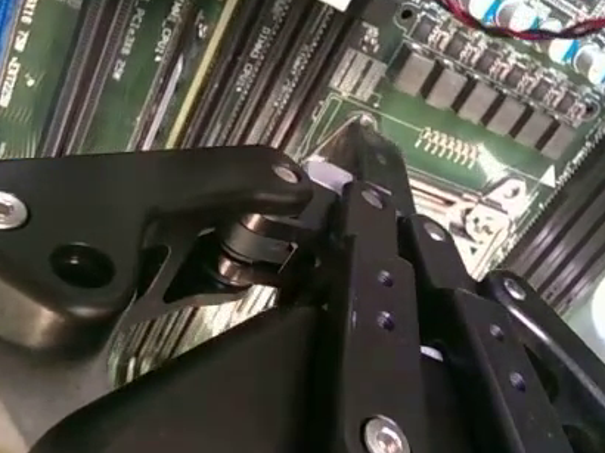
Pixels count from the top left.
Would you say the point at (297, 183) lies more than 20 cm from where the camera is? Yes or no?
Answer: no
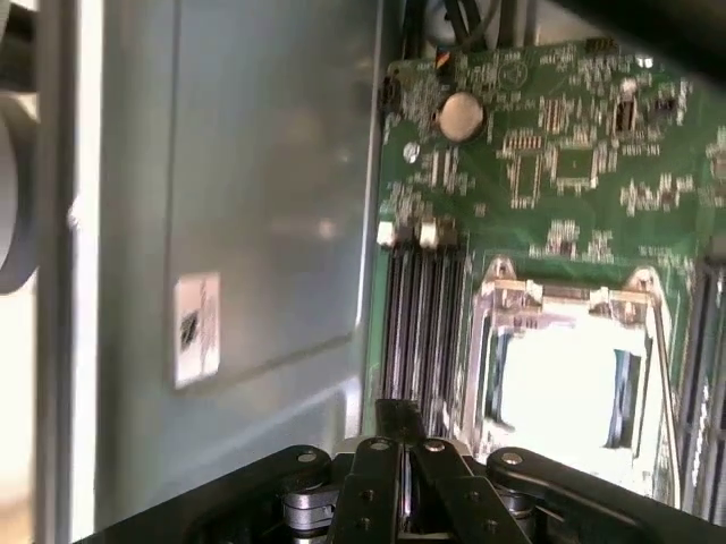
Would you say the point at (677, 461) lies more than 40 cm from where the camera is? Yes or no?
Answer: no
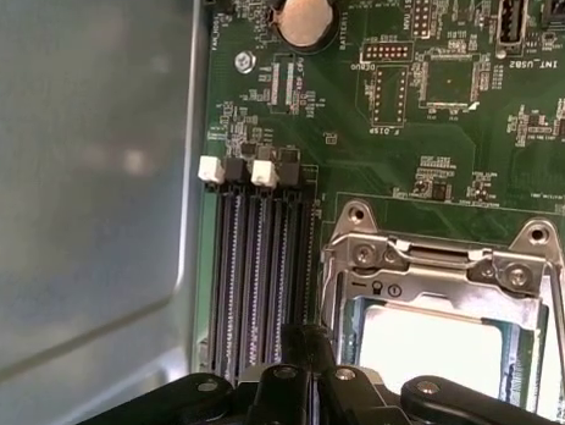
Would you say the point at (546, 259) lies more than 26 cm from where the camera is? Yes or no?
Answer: no
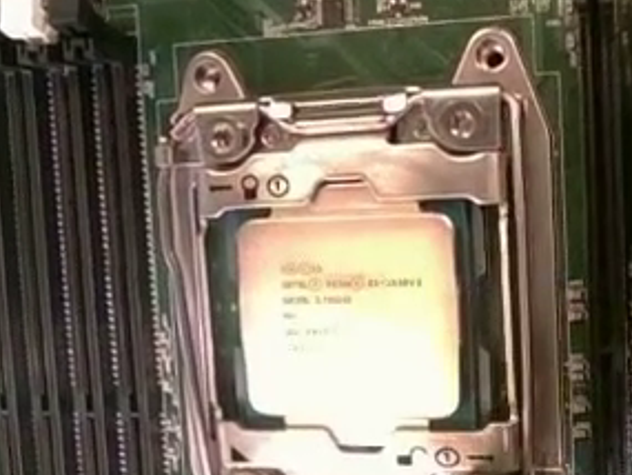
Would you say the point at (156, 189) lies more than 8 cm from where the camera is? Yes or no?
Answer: yes
